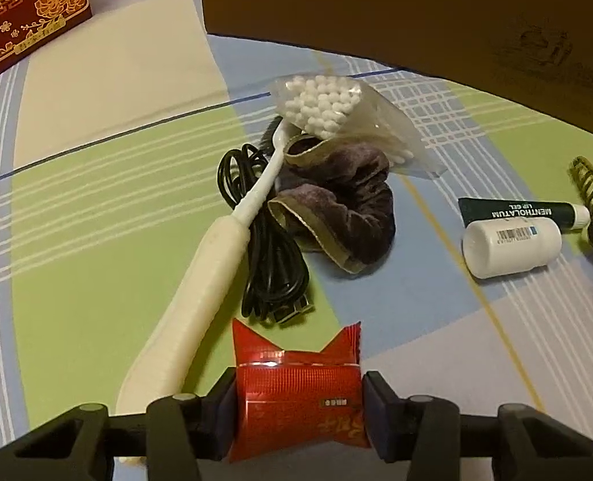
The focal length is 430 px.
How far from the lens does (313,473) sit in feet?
0.486

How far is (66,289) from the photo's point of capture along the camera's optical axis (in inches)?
7.29

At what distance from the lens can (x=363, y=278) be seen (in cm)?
19.5

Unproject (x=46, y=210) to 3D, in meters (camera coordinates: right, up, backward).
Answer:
(-0.138, 0.019, -0.208)

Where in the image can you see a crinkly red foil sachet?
(295, 398)

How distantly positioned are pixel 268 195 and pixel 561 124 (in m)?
0.236

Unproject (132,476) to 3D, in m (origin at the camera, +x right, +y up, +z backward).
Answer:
(-0.066, -0.092, -0.141)

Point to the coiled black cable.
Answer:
(271,260)

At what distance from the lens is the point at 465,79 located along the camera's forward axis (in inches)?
10.79

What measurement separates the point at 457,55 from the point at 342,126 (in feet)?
0.479

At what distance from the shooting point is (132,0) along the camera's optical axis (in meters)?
0.326

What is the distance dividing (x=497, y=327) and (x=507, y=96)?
0.598ft

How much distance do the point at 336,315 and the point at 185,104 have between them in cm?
16.2

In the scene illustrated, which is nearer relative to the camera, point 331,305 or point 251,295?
point 251,295

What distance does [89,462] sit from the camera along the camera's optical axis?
6.6cm

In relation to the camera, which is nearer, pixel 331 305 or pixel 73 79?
pixel 331 305

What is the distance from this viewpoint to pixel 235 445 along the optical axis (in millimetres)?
125

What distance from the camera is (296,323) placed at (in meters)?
0.182

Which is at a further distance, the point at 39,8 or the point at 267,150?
the point at 39,8
